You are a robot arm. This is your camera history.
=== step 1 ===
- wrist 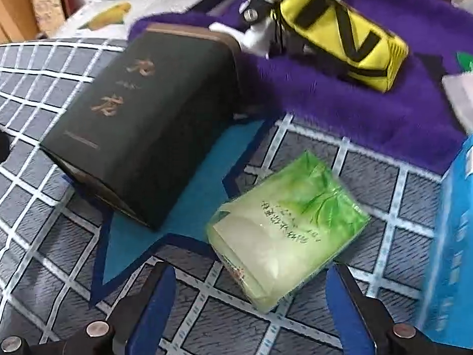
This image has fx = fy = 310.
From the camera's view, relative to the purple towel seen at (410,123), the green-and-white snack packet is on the left.
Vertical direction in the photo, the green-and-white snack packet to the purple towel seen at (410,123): up.
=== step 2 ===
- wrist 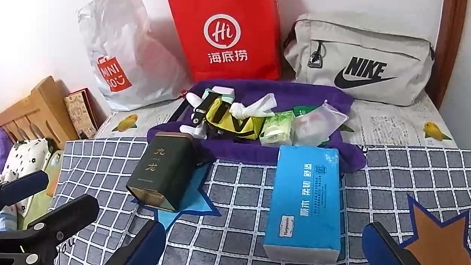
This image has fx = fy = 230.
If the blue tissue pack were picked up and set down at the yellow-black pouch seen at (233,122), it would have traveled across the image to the left.
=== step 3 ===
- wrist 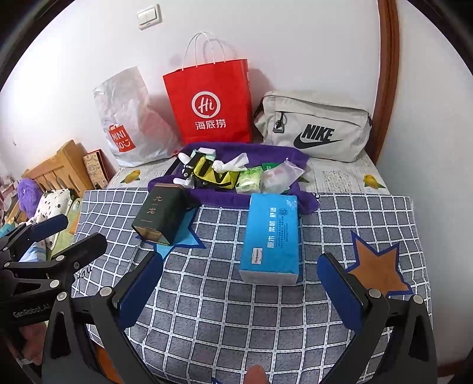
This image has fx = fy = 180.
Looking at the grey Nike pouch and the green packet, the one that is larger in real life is the grey Nike pouch.
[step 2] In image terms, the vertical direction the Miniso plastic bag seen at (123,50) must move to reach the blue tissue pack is down.
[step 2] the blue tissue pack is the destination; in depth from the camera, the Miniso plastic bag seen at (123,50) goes closer
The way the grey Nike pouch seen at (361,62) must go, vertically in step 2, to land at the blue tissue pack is down.
